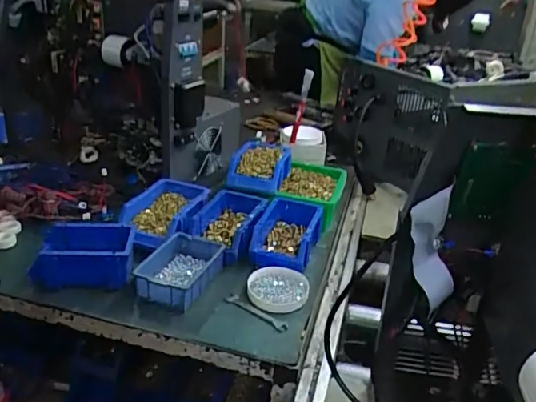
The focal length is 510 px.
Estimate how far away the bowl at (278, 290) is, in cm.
88.2
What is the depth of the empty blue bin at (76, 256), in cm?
88.3
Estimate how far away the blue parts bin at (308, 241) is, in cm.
98.9
